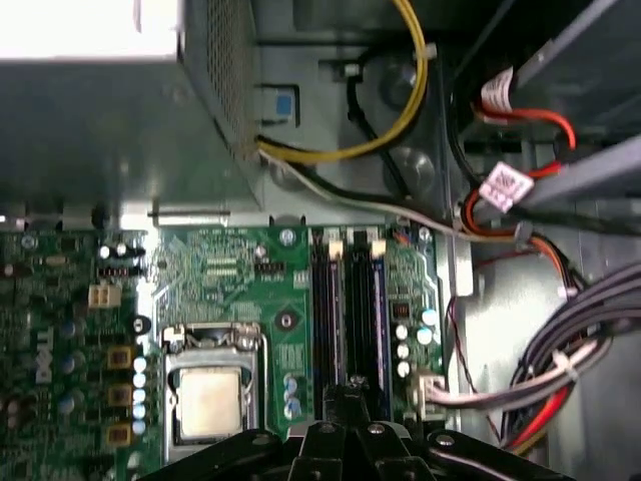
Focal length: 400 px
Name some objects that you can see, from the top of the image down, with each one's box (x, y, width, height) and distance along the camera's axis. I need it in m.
1. yellow cable: [257, 0, 171, 164], 0.165 m
2. metal power supply box: [0, 0, 260, 211], 0.087 m
3. red cable: [480, 103, 97, 47], 0.143 m
4. red cable: [528, 160, 35, 18], 0.149 m
5. green computer motherboard: [0, 225, 444, 256], 0.193 m
6. black cable bundle: [502, 264, 139, 181], 0.149 m
7. silver CPU processor: [162, 323, 105, 140], 0.195 m
8. red cable: [511, 387, 59, 60], 0.155 m
9. yellow cable: [511, 429, 35, 27], 0.153 m

